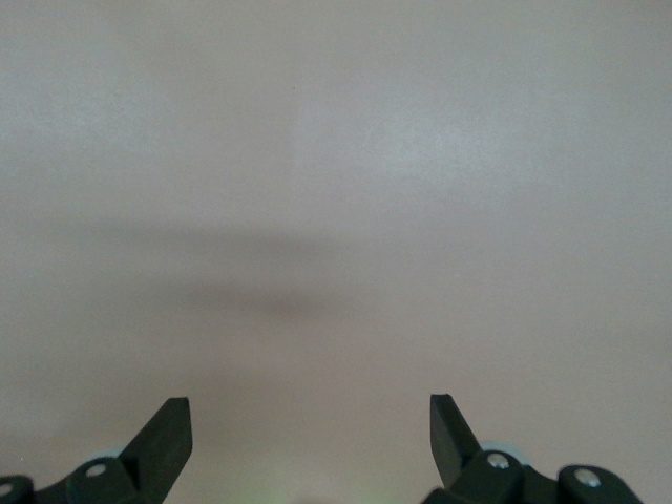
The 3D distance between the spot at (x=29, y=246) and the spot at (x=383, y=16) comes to 0.626 metres.
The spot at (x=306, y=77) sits 0.560 metres from the camera.
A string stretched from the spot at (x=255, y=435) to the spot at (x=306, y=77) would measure 0.554 metres.
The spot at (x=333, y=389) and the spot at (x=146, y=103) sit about 0.507 metres from each other.
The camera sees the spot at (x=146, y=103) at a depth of 0.578 metres.
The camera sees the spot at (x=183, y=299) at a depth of 0.624 metres.
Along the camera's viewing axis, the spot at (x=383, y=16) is 0.541 metres out.
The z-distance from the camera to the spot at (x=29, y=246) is 0.624 metres.
